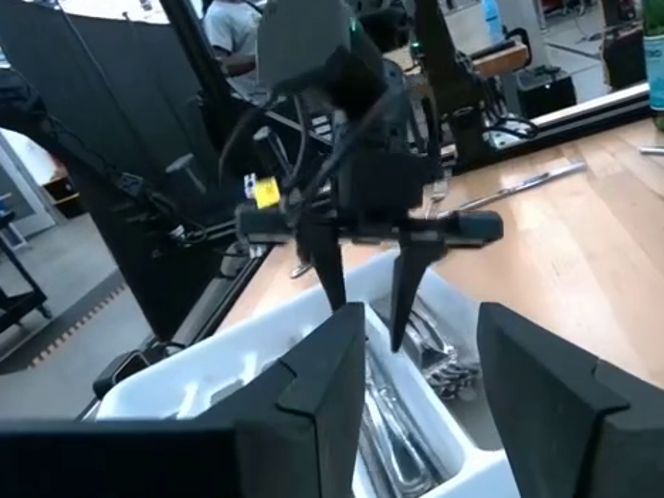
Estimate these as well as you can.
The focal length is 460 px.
Input: What's the distance to point (58, 329) from the camera position? I need it in m. Answer in JSON.
Output: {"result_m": 3.604}
Input: How far away does point (379, 339) sit from the point where this was shot? I need it in m. Answer in JSON.
Output: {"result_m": 0.381}
Input: Please verify whether the lens is less than 7 metres from point (73, 346). Answer in JSON.
Output: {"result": true}
